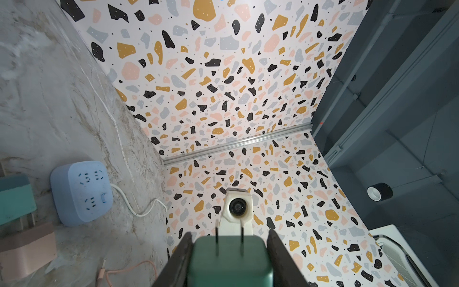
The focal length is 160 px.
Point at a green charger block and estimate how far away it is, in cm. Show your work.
Position in the image: (228, 266)
Edge pixels: (190, 261), (270, 261)
Apparent span = 270 - 190 = 80 px
Actual span ≈ 3.8 cm
Distance = focal length × actual span / apparent span = 160 × 3.8 / 80 = 7.6 cm
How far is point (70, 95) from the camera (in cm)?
32.4
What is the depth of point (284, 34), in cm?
58.1
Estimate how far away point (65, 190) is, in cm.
24.3
